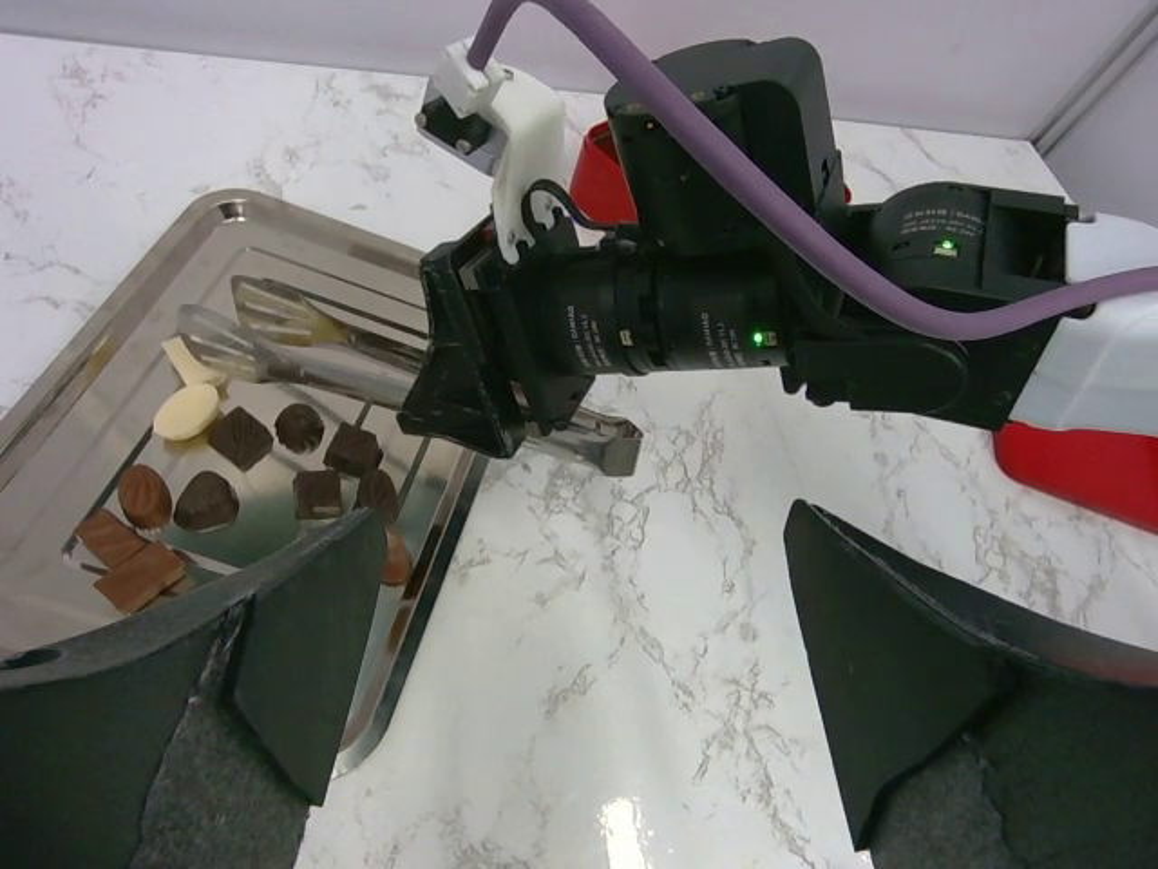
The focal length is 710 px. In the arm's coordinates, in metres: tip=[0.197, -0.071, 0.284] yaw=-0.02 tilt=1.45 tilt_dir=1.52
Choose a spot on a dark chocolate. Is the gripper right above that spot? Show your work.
Dark chocolate: at (299, 426)
Spot straight below the gripper: (459, 744)
Offset right in the image ~ -0.114 m
Offset up in the image ~ 0.173 m
Image right, in the arm's axes = (cos(yaw), sin(yaw)) = (cos(-0.02), sin(-0.02)) = (1.000, -0.020)
Image up, in the arm's axes = (-sin(yaw), cos(yaw)) = (0.020, 1.000)
Move = offset right * image right + offset up * image up = -0.114 * (1.000, -0.020) + 0.173 * (0.020, 1.000) = (-0.111, 0.175) m
Goal = tip + move = (0.197, -0.071) + (-0.111, 0.175) = (0.086, 0.104) m
Length of the move = sqrt((-0.111)**2 + 0.175**2) = 0.207 m
Lined up (within 0.02 m)? 0.207 >= 0.02, so no
